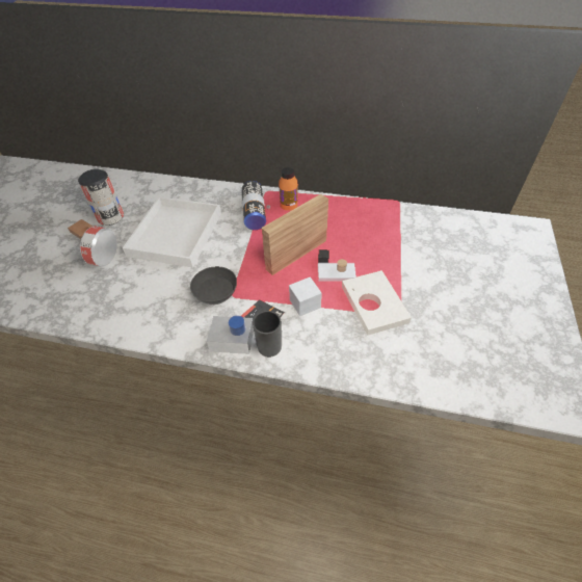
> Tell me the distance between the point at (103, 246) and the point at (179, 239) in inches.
6.5in
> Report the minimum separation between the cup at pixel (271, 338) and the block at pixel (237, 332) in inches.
0.5in
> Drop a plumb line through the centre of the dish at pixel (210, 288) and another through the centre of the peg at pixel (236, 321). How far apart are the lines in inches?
5.3in
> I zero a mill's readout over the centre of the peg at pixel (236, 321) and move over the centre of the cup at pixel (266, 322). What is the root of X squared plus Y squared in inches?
2.4in
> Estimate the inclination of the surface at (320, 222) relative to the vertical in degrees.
0°
